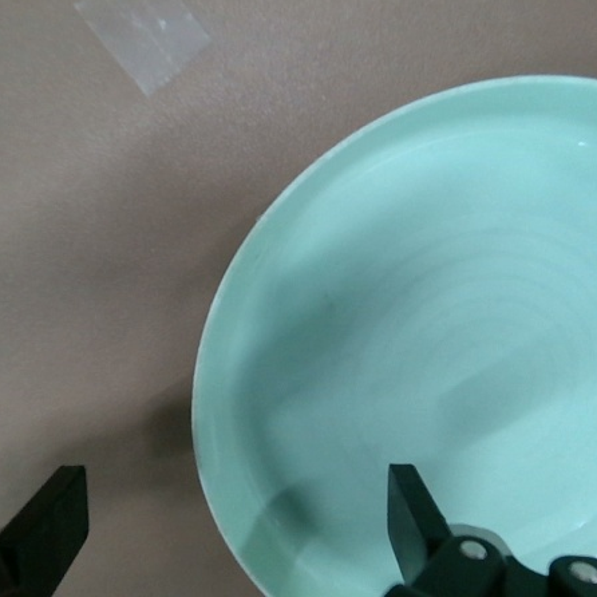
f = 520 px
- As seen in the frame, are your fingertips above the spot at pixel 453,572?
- Yes.
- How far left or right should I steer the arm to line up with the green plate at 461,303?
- 67 millimeters right, roughly.
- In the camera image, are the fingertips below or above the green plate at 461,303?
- The fingertips appear below the green plate at 461,303 in the camera image.
